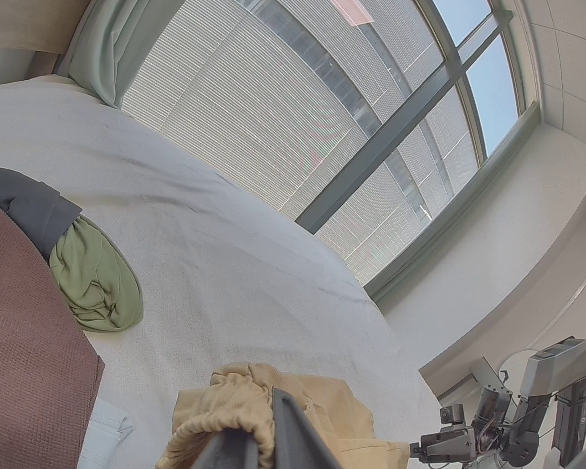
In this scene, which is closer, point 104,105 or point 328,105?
point 104,105

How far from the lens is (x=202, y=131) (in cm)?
110.3

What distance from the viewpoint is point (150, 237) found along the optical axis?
35.1 cm

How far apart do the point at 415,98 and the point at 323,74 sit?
69.1 centimetres

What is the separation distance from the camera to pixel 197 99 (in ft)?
3.31

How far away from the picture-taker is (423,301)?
1.90 metres

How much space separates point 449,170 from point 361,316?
1690 millimetres

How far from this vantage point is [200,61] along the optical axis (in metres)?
0.92

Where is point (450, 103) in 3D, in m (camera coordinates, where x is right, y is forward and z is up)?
(1.199, 1.543, 1.013)

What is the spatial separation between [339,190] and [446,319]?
4.520 ft

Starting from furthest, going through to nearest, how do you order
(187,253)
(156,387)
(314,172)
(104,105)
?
(314,172) > (104,105) > (187,253) > (156,387)

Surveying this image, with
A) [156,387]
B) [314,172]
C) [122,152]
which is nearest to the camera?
[156,387]

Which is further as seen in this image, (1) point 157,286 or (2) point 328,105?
(2) point 328,105

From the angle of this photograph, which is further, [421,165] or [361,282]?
[361,282]

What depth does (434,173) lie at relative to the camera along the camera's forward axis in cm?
180.9

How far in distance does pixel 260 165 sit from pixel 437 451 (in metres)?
1.38

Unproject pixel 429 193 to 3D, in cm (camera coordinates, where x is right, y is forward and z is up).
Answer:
(115.7, 190.1, 36.9)

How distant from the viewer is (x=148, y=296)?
26.2cm

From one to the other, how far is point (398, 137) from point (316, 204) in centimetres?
68.7

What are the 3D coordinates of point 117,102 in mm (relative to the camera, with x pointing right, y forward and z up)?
(-704, 772, 587)

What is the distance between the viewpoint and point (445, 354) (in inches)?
66.95

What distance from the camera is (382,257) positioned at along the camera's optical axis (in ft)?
6.85

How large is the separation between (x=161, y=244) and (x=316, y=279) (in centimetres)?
60.2
